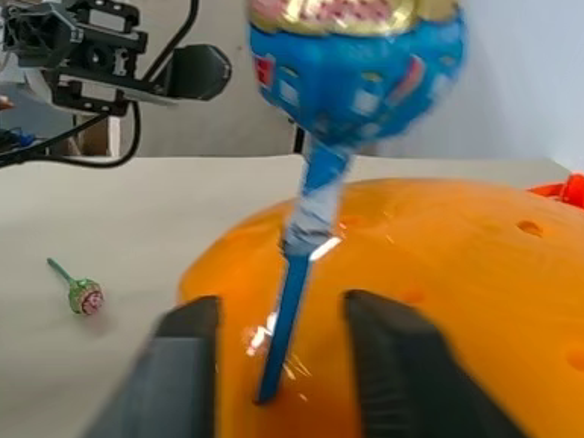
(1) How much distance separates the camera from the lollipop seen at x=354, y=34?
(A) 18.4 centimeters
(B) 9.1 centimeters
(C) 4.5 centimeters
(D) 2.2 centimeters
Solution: (B) 9.1 centimeters
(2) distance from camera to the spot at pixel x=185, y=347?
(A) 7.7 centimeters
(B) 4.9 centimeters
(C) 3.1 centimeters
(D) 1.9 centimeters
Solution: (A) 7.7 centimeters
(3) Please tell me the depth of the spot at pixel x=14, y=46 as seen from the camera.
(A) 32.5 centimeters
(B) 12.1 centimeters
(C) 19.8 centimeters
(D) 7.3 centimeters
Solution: (A) 32.5 centimeters
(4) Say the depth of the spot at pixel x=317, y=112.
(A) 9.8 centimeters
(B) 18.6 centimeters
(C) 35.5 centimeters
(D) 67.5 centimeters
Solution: (A) 9.8 centimeters
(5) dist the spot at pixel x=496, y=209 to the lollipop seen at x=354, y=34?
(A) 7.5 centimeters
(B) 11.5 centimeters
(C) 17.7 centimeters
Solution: (A) 7.5 centimeters
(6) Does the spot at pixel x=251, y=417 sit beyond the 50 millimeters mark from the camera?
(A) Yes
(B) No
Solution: (A) Yes
